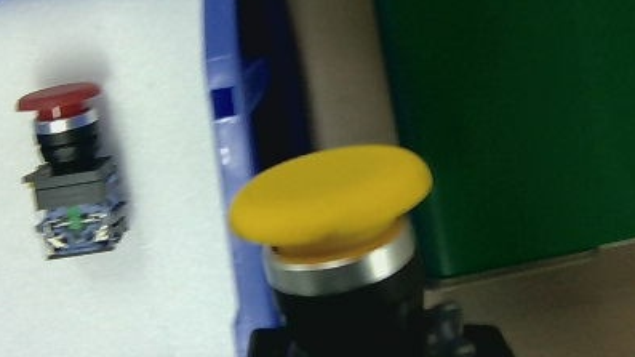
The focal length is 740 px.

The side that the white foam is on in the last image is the left.
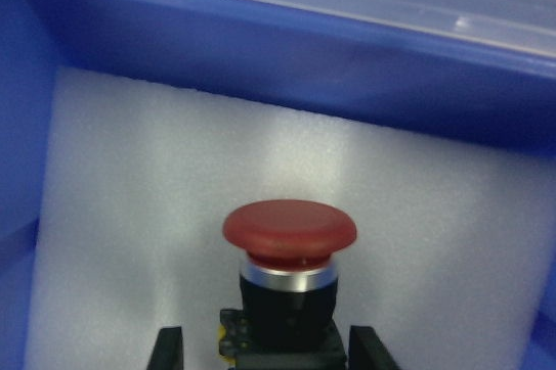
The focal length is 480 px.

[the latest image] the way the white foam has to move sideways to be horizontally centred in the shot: right.
